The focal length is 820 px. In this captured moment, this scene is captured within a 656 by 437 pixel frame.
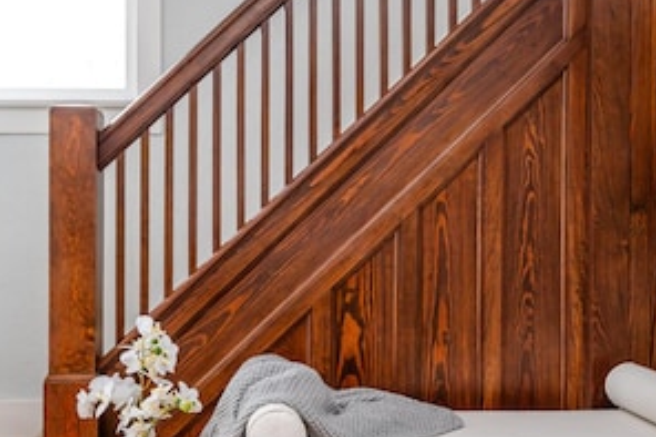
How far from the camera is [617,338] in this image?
2.53 m

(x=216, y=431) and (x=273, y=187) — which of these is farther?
(x=273, y=187)

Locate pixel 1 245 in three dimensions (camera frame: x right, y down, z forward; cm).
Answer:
(-141, 12, 352)

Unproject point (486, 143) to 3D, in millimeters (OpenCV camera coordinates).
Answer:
(491, -233, 2539)

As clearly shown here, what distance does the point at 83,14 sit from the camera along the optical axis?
359cm

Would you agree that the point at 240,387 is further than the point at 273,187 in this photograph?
No

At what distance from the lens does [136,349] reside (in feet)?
6.97

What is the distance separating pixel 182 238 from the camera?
11.4 ft

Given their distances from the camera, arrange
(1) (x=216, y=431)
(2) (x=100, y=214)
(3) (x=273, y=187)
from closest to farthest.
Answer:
(1) (x=216, y=431) < (2) (x=100, y=214) < (3) (x=273, y=187)

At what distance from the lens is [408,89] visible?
257cm

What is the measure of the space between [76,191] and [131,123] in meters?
0.26

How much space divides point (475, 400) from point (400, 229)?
0.58 meters

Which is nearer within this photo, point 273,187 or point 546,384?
point 546,384

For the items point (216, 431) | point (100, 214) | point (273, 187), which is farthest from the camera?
point (273, 187)

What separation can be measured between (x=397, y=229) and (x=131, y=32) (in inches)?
66.1

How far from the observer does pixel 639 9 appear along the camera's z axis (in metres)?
2.54

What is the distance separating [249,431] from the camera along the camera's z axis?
1.87 meters

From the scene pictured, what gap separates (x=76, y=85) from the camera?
3.58 metres

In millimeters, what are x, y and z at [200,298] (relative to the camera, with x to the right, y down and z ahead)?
(-390, 245, 2496)

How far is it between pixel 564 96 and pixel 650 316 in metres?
0.73

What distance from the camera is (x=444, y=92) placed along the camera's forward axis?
2569 millimetres

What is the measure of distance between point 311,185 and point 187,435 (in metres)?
0.85

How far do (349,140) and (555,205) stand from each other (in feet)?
2.21
